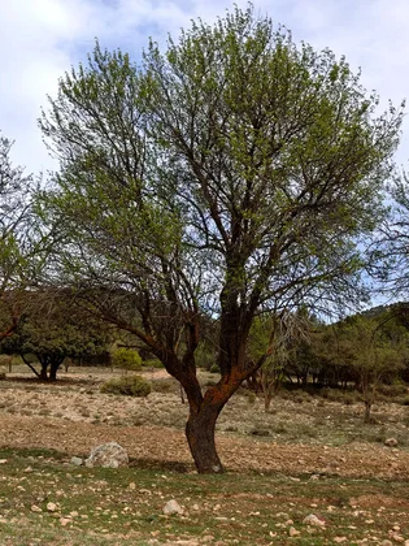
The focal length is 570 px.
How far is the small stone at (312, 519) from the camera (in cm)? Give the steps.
Edge pixels: (303, 519), (325, 524)
Physical size ≈ 29.4 cm
Apparent size = √((325 - 303)² + (524 - 519)²) = 23 px
Depth = focal length × physical size / apparent size = 570 × 29.4 / 23 = 728.6 cm
